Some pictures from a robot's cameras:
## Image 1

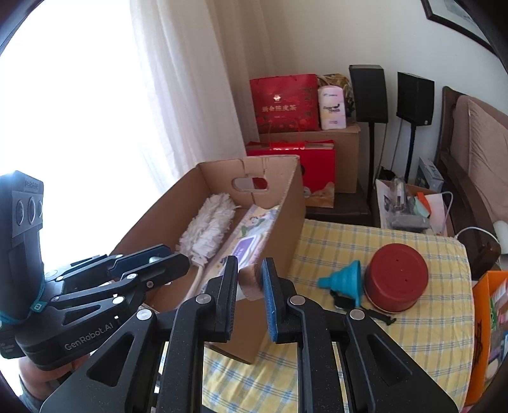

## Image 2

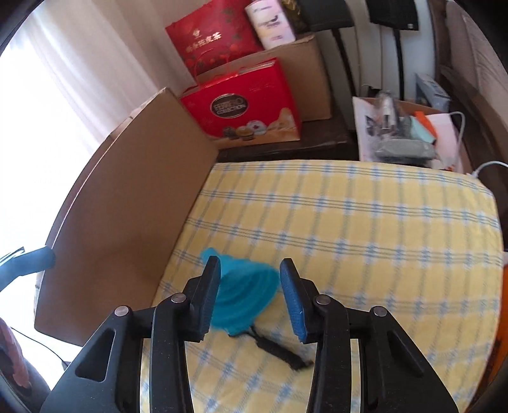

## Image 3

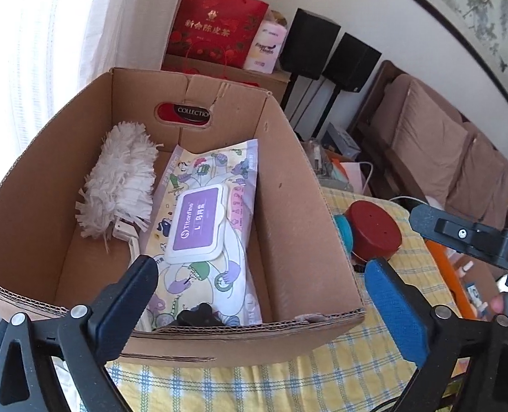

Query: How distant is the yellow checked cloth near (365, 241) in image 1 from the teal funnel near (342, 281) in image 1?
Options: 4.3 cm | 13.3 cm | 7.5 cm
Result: 13.3 cm
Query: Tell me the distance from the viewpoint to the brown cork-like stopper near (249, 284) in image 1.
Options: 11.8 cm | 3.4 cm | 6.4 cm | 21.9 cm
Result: 11.8 cm
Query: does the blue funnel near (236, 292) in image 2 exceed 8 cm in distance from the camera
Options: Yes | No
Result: Yes
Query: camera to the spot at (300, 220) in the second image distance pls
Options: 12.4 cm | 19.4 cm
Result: 19.4 cm
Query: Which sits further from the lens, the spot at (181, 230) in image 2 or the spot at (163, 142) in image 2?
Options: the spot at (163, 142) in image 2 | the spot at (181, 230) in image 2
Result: the spot at (181, 230) in image 2
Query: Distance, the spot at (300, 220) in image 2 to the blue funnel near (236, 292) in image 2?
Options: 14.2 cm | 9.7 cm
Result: 9.7 cm
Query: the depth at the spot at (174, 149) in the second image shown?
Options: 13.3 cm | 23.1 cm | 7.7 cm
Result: 23.1 cm
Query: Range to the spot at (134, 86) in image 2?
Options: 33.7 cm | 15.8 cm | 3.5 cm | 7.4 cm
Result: 33.7 cm
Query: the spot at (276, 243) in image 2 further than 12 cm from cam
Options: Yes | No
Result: Yes
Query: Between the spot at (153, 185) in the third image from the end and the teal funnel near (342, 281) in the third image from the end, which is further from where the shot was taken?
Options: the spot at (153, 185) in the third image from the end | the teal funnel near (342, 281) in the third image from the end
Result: the spot at (153, 185) in the third image from the end
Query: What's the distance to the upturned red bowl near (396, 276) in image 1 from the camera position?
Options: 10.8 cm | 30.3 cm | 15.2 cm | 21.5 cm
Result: 21.5 cm
